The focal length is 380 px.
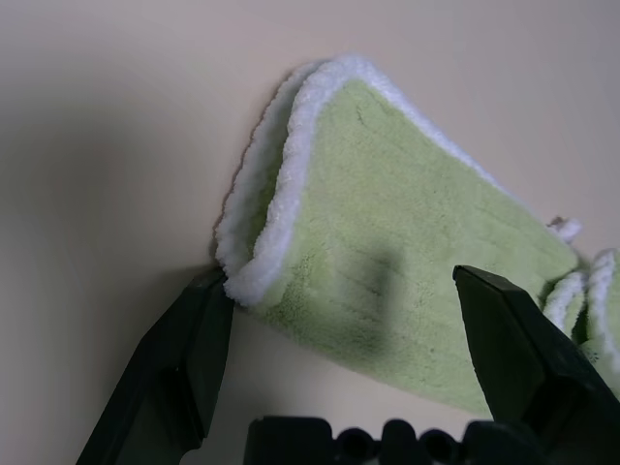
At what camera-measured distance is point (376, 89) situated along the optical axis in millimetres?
156

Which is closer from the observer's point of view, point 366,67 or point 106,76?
point 106,76

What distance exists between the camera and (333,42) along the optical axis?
155 millimetres

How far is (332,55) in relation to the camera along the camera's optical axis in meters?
0.15

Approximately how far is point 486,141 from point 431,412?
0.474 ft

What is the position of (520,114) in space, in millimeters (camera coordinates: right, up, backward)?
(132, 76, -239)

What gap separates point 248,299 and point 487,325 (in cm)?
6.5

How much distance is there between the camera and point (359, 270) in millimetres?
147

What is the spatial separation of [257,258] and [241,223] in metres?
0.01

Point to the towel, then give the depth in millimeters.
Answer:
[387,223], 158 millimeters

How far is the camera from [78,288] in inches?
3.78

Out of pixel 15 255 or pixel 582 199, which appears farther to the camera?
pixel 582 199

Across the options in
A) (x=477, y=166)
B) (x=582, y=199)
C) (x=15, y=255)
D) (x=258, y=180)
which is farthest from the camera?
(x=582, y=199)

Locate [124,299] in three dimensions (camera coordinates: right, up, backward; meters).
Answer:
(-0.049, -0.017, -0.102)

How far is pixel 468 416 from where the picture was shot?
7.04 inches

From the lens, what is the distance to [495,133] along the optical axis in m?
0.22

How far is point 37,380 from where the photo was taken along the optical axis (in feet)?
0.29

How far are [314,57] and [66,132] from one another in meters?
0.09
